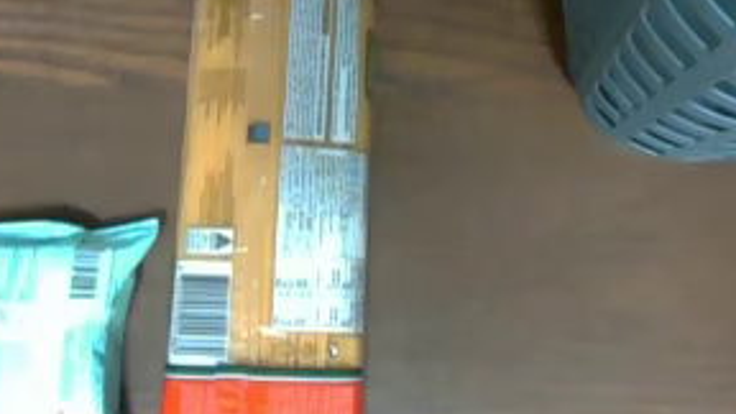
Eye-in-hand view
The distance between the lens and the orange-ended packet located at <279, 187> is 36.5 cm.
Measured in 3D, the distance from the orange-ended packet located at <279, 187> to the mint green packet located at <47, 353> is 11.5 cm.
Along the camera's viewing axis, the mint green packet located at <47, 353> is 35.4 cm out.
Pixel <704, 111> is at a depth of 26.9 cm.
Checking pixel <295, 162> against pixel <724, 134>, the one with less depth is pixel <724, 134>.
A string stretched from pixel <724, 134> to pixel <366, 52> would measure 16.7 cm.
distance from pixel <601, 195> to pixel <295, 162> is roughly 15.1 cm
